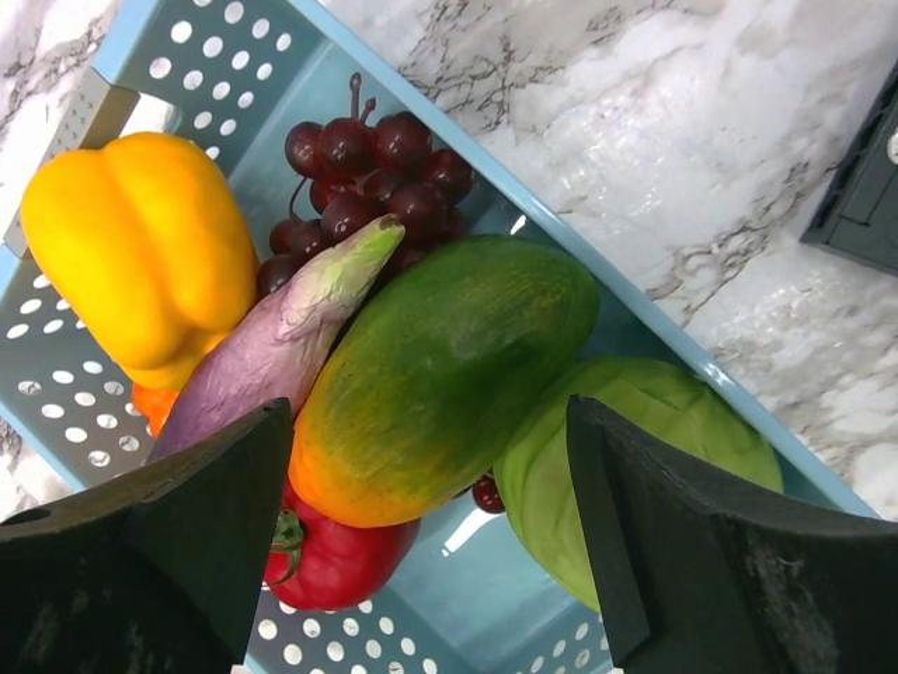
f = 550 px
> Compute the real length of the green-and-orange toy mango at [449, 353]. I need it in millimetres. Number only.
108
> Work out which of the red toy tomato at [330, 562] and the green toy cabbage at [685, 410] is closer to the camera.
green toy cabbage
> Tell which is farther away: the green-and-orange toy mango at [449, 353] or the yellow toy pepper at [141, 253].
yellow toy pepper
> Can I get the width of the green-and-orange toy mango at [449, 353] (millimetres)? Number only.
57
